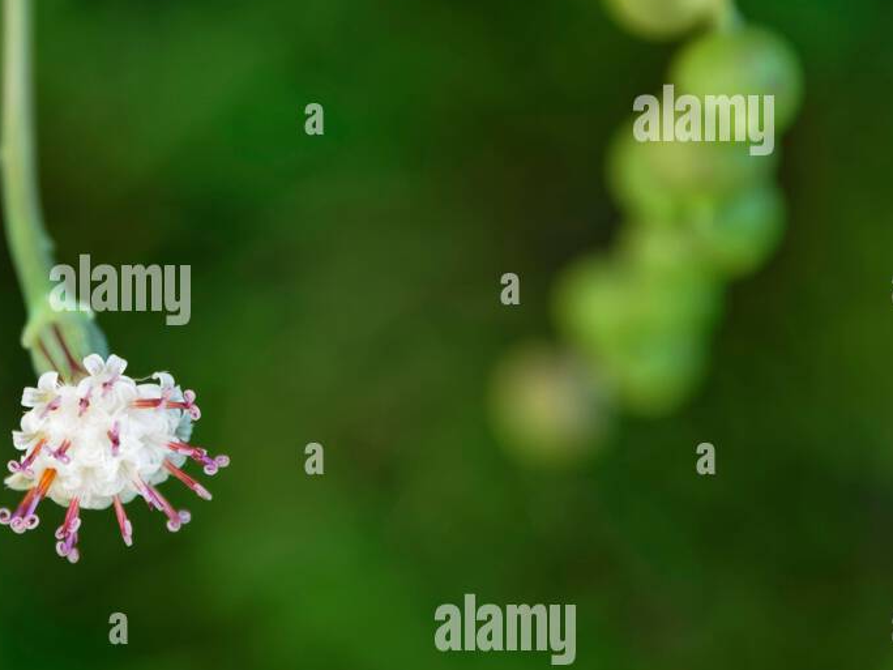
the flower head located at (x=103, y=448) physical width: 0.5 inches.
